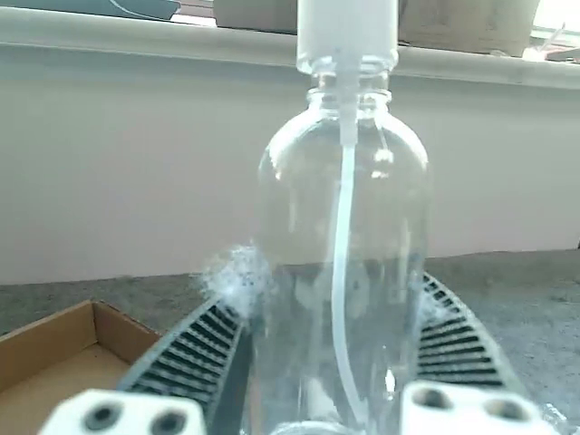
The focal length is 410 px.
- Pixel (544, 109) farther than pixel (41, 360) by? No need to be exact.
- 20 centimeters.
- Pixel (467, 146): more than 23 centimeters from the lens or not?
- Yep.
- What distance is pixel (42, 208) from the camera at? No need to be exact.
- 43 centimeters.
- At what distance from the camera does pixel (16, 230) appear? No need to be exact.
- 43 centimeters.
